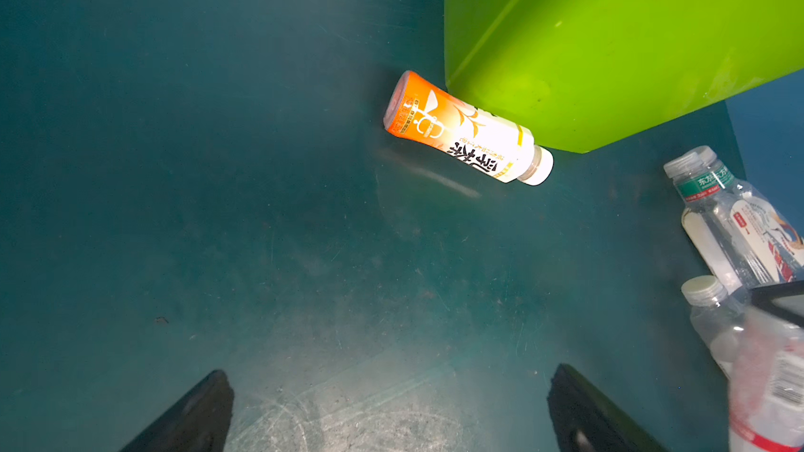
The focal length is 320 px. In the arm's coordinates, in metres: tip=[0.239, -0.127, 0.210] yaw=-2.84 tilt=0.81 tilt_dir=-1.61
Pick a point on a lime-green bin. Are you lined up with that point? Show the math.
Lime-green bin: at (630, 1)
Where the gripper would land if lowered straight down: (310, 323)
Offset right in the picture ≈ 0.177 m
Offset up in the picture ≈ 0.197 m
Picture right, in the arm's axes = (cos(yaw), sin(yaw)) = (cos(-2.84), sin(-2.84)) = (-0.955, -0.297)
Picture up, in the arm's axes = (-sin(yaw), cos(yaw)) = (0.297, -0.955)
Move = offset right · picture right + offset up · picture up = 0.177 · (-0.955, -0.297) + 0.197 · (0.297, -0.955) = (-0.111, -0.241) m
Goal = tip + move = (0.239, -0.127) + (-0.111, -0.241) = (0.128, -0.368) m
Distance to move = √((-0.111)² + (-0.241)²) = 0.265 m
Lined up (within 0.02 m)? 0.265 ≥ 0.02, so no
